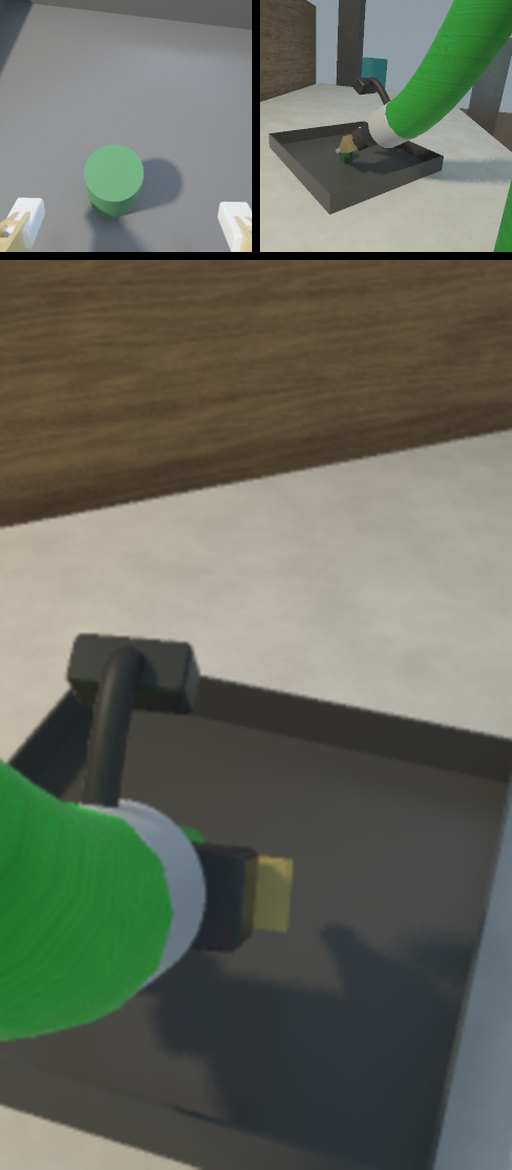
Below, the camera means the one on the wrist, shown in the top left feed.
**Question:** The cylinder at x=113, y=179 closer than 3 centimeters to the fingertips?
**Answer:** Yes

